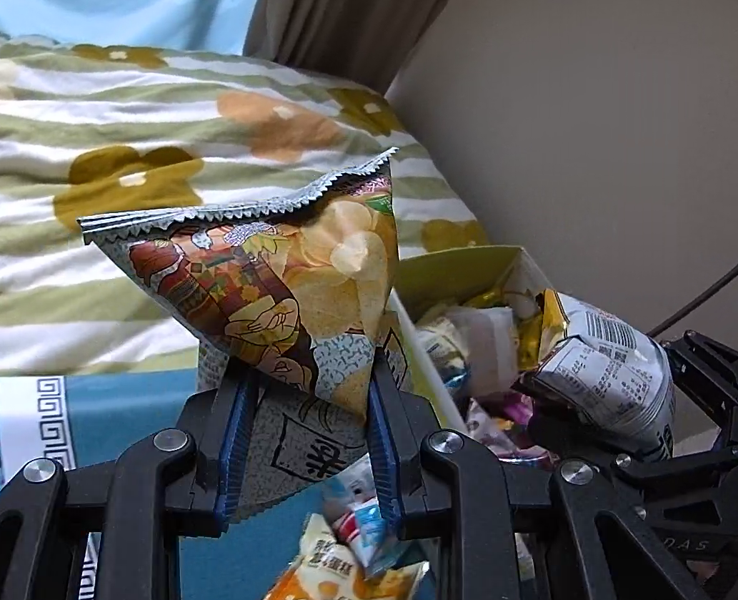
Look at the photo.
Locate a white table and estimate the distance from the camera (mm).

There isn't a white table in this view.

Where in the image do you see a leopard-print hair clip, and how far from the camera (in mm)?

No leopard-print hair clip in view, so I can't say.

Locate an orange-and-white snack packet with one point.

346,597

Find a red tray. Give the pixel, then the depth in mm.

I don't see any red tray in this image.

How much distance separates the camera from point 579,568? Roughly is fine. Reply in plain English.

Roughly 56 mm from the viewpoint.

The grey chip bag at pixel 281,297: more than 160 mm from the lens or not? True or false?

False.

